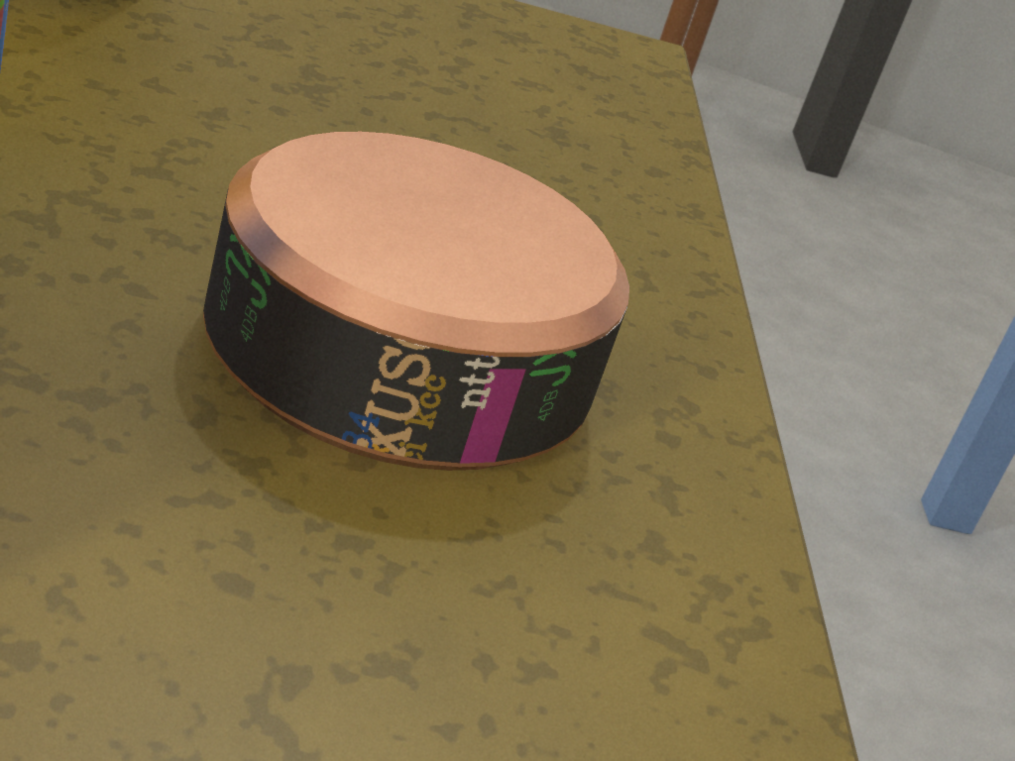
viewer distance to the point at x=430, y=196:
33.8 cm
the can seen at x=412, y=300 depth value:
29.9 cm
more remote of the point at x=710, y=487 and the point at x=282, y=132:
the point at x=282, y=132
the point at x=859, y=95 z distance from camera:
264.8 cm
the point at x=384, y=456 distance to camera:
30.9 cm
depth order the point at x=620, y=281 vs the point at x=535, y=132 - farther:
the point at x=535, y=132
